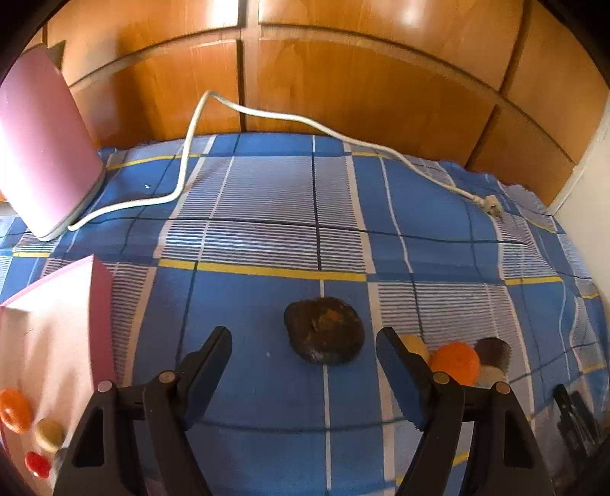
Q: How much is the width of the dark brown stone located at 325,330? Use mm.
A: 44
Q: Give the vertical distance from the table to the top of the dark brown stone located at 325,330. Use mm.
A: 24
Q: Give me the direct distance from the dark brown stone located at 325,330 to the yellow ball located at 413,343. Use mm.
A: 61
